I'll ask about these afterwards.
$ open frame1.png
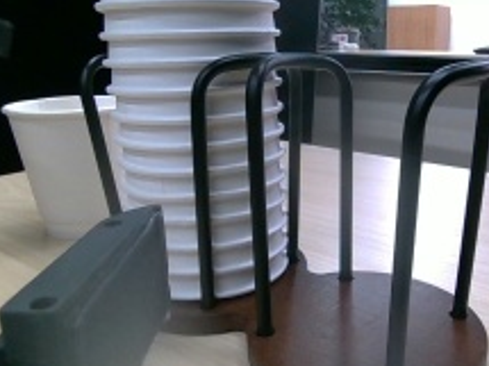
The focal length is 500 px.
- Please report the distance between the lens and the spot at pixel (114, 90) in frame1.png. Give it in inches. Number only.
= 9.4
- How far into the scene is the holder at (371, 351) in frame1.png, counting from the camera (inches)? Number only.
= 7.8
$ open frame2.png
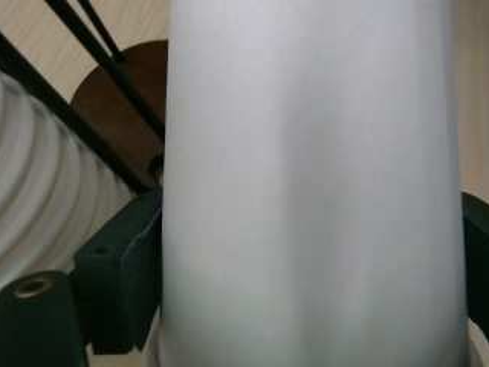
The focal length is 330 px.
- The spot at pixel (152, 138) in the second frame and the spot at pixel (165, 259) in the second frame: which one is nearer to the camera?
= spot at pixel (165, 259) in the second frame
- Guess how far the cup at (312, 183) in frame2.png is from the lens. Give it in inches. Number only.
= 2.2
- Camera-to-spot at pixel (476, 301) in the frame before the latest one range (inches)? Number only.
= 9.9
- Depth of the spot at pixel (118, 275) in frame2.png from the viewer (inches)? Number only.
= 2.5
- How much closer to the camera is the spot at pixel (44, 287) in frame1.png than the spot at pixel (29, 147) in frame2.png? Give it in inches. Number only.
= 1.5
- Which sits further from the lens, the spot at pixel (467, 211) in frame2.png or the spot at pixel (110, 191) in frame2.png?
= spot at pixel (110, 191) in frame2.png
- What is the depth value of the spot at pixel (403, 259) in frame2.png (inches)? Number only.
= 2.2
